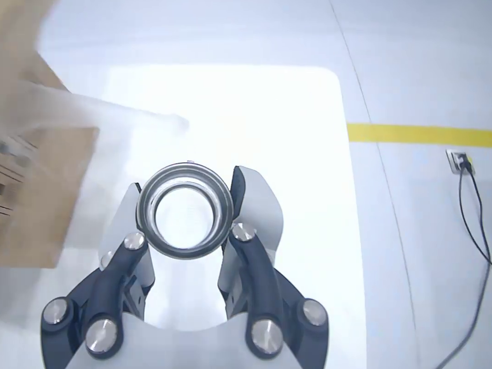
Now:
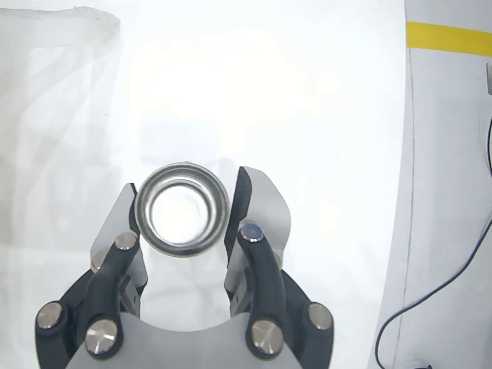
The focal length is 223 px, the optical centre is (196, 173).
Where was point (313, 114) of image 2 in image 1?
[299, 167]
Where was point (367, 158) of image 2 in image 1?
[334, 191]
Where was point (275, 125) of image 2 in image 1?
[279, 173]
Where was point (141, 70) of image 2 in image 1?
[201, 142]
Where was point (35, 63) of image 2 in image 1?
[137, 134]
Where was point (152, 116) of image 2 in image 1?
[207, 166]
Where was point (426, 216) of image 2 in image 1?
[423, 282]
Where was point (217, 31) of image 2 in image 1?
[244, 124]
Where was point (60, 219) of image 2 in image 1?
hidden
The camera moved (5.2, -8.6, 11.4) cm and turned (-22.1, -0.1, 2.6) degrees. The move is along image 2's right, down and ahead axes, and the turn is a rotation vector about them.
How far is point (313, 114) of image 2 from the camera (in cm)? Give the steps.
Same point in image 1: (299, 167)
Lens distortion: small
Corrected for the turn = (299, 167) rotated by (22.1, 0.1, -2.6) degrees = (307, 70)
Disparity in y = 70 − 114 = -44 px
Pixels from centre = 70 − 173 = -103 px
Depth = (focal length × move down − pixels from centre × move ahead) / disparity = (223 × (-8.6) − (-103) × 11.4) / (-44) = (-1917.8 − (-1174.2)) / (-44) = -743.6 / (-44) = 16.9 cm
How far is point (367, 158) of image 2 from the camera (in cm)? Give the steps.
Same point in image 1: (334, 191)
Lens distortion: too large to triangulate
Estimated depth ≈ 17.3 cm
